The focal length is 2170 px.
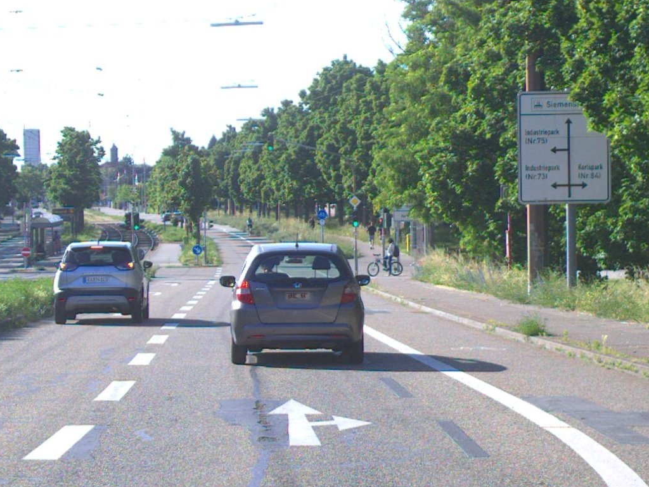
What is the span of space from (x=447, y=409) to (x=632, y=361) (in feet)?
24.5

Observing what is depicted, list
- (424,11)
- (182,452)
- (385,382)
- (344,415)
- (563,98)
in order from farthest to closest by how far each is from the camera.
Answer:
(424,11) → (563,98) → (385,382) → (344,415) → (182,452)

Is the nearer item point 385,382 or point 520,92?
point 385,382

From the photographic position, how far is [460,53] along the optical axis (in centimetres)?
7311

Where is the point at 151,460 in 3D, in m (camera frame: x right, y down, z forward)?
(-1.20, 1.49, 15.05)

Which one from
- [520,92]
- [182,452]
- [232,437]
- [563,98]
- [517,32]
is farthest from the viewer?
[517,32]

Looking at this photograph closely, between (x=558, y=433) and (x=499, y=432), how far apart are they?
18.3 inches

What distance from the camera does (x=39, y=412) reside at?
1884cm

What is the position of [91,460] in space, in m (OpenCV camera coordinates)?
(-1.62, 1.49, 15.07)

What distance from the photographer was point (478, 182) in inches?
2605

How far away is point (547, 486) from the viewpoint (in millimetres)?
13329

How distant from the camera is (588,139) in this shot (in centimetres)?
5007

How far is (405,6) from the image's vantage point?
7385 cm

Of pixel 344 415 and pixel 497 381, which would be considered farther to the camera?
pixel 497 381

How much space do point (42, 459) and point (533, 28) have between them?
134 ft

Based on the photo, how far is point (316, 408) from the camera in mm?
19357

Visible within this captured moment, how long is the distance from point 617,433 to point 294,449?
2.69m

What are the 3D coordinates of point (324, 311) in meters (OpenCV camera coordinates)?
(0.01, 0.81, 26.02)

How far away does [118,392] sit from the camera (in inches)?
840

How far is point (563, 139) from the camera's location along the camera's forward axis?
50093 millimetres

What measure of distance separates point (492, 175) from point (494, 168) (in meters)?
0.40

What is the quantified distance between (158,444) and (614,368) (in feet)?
32.1

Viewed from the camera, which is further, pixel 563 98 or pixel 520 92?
pixel 520 92
